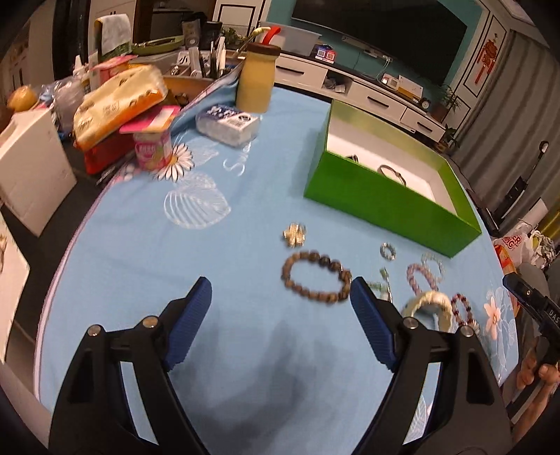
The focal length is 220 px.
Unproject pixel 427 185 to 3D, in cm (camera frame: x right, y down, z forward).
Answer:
(32.2, -8.0, 38.6)

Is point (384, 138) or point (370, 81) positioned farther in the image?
point (370, 81)

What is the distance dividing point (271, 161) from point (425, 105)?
7.679 feet

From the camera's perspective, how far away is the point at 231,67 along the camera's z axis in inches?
13.63

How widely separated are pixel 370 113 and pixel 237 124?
1.920 metres

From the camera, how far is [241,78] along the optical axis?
32.9cm

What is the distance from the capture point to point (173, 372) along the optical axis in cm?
11.9

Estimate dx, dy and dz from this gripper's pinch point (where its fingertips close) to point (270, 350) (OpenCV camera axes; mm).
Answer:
(-7, 68, 19)

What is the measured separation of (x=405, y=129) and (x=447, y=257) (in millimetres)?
2099

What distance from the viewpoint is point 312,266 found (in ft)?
0.679

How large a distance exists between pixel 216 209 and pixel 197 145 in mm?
121

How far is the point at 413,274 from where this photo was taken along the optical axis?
0.231 m

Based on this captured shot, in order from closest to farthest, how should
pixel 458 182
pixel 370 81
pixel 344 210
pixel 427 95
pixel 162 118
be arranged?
pixel 162 118
pixel 344 210
pixel 458 182
pixel 370 81
pixel 427 95

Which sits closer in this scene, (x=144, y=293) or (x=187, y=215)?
(x=144, y=293)

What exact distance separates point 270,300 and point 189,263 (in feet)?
0.259

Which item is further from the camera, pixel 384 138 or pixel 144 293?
pixel 384 138

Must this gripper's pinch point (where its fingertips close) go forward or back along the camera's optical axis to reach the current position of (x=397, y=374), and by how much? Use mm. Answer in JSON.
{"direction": "back", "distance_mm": 84}

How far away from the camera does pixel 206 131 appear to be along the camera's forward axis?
0.950ft

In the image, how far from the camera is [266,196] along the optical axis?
25.0 centimetres

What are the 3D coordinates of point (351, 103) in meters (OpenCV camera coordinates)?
(0.647, -1.062, 1.650)

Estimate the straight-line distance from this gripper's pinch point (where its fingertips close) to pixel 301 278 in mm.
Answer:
72

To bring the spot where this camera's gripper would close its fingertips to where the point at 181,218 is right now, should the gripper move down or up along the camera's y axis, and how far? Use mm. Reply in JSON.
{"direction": "up", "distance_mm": 38}

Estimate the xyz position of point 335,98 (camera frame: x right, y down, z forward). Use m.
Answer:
(0.488, -1.086, 1.628)

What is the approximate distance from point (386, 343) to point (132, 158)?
0.322 m

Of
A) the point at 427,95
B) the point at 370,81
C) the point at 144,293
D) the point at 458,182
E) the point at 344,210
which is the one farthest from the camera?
the point at 427,95

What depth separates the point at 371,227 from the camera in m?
0.262

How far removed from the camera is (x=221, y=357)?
0.451 feet
